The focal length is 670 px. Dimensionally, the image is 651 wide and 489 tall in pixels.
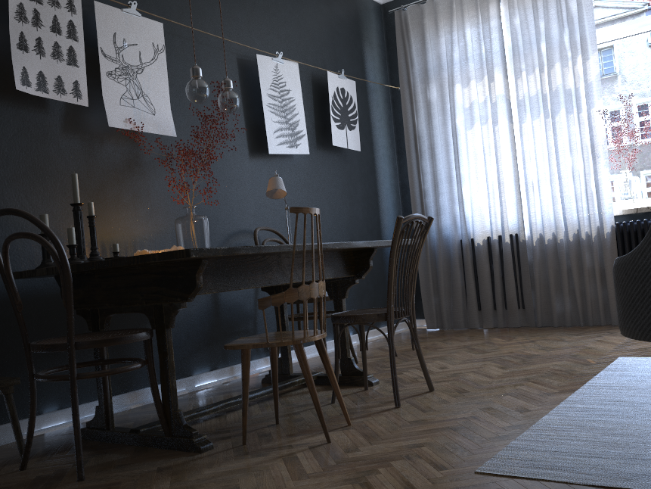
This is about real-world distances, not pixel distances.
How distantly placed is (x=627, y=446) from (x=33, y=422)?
6.50ft

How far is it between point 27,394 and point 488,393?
2.05 meters

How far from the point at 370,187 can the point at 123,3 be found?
2636 mm

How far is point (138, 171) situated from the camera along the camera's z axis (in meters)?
3.62

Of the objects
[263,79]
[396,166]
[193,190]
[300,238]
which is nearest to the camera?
[193,190]

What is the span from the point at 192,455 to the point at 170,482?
30cm

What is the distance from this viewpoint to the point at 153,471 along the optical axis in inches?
86.7

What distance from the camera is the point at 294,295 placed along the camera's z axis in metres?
2.39

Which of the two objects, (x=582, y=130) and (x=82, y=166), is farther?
(x=582, y=130)

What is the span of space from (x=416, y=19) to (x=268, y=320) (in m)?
2.99

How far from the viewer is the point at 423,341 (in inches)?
197

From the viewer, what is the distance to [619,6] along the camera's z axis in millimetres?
5223

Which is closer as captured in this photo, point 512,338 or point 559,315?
point 512,338

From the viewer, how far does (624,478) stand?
1.74 metres

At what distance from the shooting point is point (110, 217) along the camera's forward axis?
11.3ft

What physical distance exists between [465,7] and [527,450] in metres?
4.36

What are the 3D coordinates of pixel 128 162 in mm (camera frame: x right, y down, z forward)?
(-1051, -438, 3569)

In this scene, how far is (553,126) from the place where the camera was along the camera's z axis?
201 inches

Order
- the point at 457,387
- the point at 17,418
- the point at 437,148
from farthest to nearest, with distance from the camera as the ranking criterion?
the point at 437,148, the point at 457,387, the point at 17,418

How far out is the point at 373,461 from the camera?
2.10 m

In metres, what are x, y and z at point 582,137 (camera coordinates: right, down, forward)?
(1.88, -0.78, 4.97)

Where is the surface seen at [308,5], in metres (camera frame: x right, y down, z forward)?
(-0.13, -1.82, 5.15)

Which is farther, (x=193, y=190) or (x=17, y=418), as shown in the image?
(x=193, y=190)
